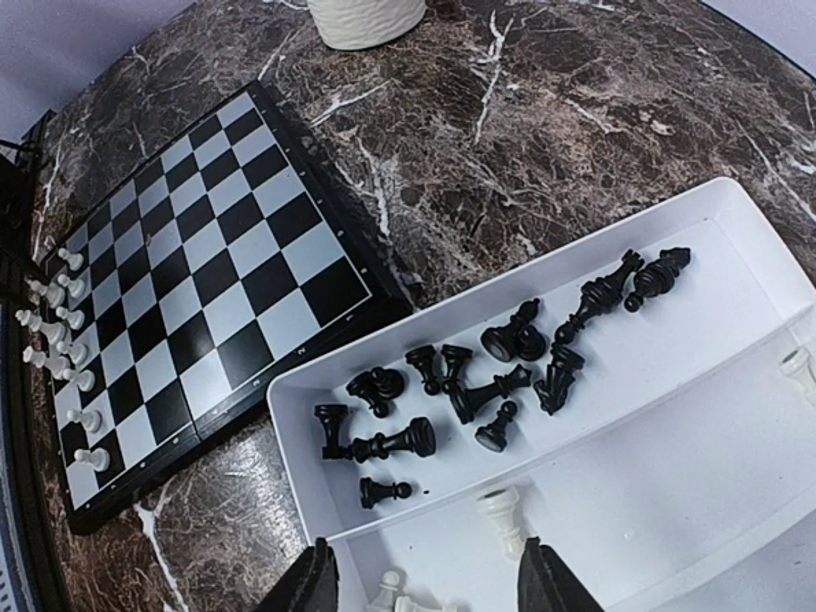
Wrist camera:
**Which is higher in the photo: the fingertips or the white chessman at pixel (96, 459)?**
the white chessman at pixel (96, 459)

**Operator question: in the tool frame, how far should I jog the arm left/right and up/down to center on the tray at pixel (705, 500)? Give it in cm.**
right: 13 centimetres, down: 6 centimetres

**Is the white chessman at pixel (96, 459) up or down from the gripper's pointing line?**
down

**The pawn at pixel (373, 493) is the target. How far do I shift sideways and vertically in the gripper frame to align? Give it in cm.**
left: 3 centimetres, down: 7 centimetres

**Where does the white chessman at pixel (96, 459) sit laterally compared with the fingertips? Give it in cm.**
left: 22 centimetres

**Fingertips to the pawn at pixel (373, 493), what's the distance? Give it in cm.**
about 13 centimetres

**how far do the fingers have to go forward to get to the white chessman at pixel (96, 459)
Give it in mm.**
about 123 millimetres

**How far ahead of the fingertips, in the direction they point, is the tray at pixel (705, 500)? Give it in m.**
about 0.07 metres

